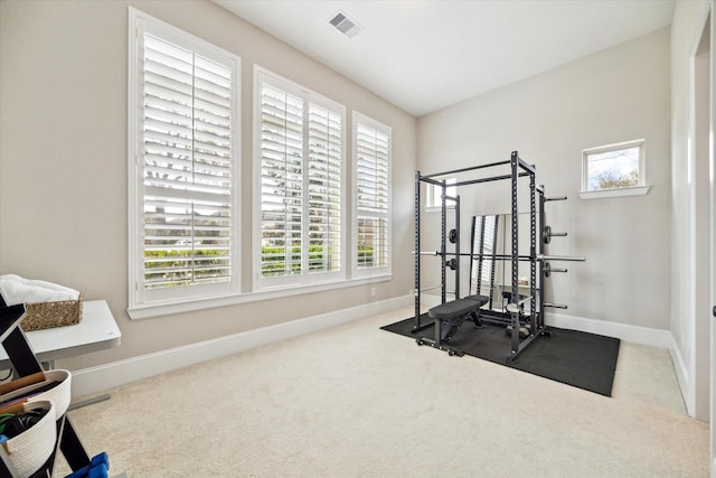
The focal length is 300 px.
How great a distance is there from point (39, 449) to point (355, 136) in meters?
3.84

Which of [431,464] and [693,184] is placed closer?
[431,464]

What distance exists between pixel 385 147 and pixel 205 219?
2.82 m

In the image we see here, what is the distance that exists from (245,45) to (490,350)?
12.2 feet

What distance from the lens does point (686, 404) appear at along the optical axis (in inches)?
75.8

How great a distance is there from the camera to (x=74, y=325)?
1.61m

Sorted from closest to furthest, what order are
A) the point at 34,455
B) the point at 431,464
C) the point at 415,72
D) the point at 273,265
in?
the point at 34,455 < the point at 431,464 < the point at 273,265 < the point at 415,72

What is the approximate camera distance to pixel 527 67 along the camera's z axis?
3674 mm

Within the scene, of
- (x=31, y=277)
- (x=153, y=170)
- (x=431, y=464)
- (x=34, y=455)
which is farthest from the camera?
(x=153, y=170)

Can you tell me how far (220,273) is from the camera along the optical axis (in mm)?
2707

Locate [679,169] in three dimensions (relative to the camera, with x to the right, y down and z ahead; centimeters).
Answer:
(264, -57, 249)

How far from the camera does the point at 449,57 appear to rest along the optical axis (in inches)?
137

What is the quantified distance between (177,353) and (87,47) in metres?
2.31

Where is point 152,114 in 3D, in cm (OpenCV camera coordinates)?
(-158, -96, 233)

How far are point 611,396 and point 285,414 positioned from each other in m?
2.16

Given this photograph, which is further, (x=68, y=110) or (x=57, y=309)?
(x=68, y=110)

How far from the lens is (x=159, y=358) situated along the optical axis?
237cm

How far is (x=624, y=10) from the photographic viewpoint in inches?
110

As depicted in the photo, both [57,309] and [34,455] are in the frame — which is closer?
[34,455]

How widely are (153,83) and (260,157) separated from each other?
962 mm

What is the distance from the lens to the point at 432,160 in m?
4.91

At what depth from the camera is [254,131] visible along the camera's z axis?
2.92 meters

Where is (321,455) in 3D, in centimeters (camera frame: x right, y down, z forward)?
(-18, 107, 150)
